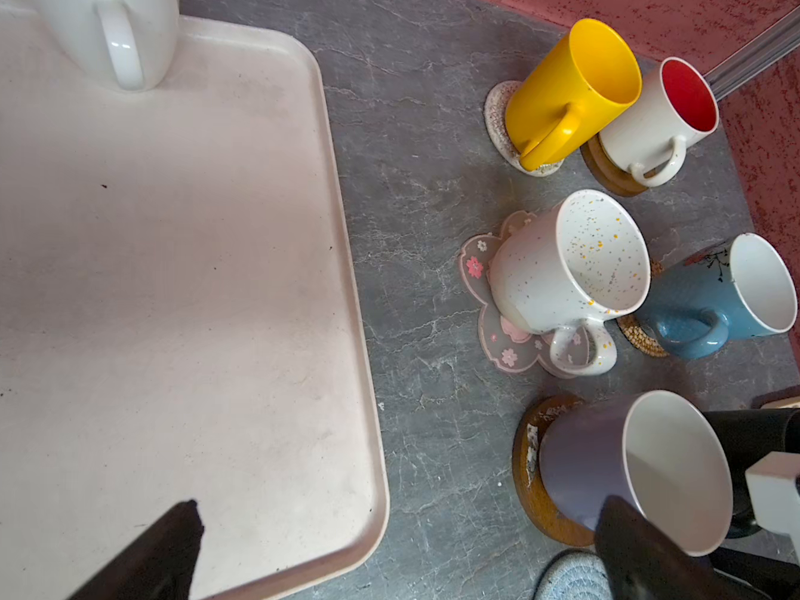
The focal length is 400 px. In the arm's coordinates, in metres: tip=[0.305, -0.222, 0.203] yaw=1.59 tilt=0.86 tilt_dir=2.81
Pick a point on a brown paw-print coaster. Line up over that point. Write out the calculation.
Brown paw-print coaster: pixel (527, 495)
Spot straight below the gripper: (285, 472)
Offset right in the picture ≈ 0.184 m
Offset up in the picture ≈ -0.022 m
Picture right, in the arm's axes = (cos(yaw), sin(yaw)) = (cos(1.59), sin(1.59)) = (-0.019, 1.000)
Picture up, in the arm's axes = (-sin(yaw), cos(yaw)) = (-1.000, -0.019)
Move = offset right * picture right + offset up * picture up = 0.184 * (-0.019, 1.000) + (-0.022) * (-1.000, -0.019) = (0.019, 0.184) m
New position = tip + move = (0.305, -0.222) + (0.019, 0.184) = (0.324, -0.038) m
Distance to move = sqrt(0.019^2 + 0.184^2) = 0.185 m
Lined up already (within 0.02 m)? 0.185 >= 0.02, so no
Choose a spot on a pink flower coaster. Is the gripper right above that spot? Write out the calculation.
Pink flower coaster: pixel (487, 308)
Spot straight below the gripper: (285, 472)
Offset right in the picture ≈ 0.162 m
Offset up in the picture ≈ 0.119 m
Picture right, in the arm's axes = (cos(yaw), sin(yaw)) = (cos(1.59), sin(1.59)) = (-0.019, 1.000)
Picture up, in the arm's axes = (-sin(yaw), cos(yaw)) = (-1.000, -0.019)
Move = offset right * picture right + offset up * picture up = 0.162 * (-0.019, 1.000) + 0.119 * (-1.000, -0.019) = (-0.122, 0.160) m
New position = tip + move = (0.305, -0.222) + (-0.122, 0.160) = (0.183, -0.062) m
Distance to move = sqrt((-0.122)^2 + 0.160^2) = 0.201 m
Lined up (within 0.02 m)? 0.201 >= 0.02, so no
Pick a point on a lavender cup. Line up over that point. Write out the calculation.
Lavender cup: pixel (593, 469)
Spot straight below the gripper: (285, 472)
Offset right in the picture ≈ 0.188 m
Offset up in the picture ≈ -0.001 m
Picture right, in the arm's axes = (cos(yaw), sin(yaw)) = (cos(1.59), sin(1.59)) = (-0.019, 1.000)
Picture up, in the arm's axes = (-sin(yaw), cos(yaw)) = (-1.000, -0.019)
Move = offset right * picture right + offset up * picture up = 0.188 * (-0.019, 1.000) + (-0.001) * (-1.000, -0.019) = (-0.003, 0.188) m
New position = tip + move = (0.305, -0.222) + (-0.003, 0.188) = (0.302, -0.034) m
Distance to move = sqrt((-0.003)^2 + 0.188^2) = 0.188 m
Lined up already (within 0.02 m)? 0.188 >= 0.02, so no
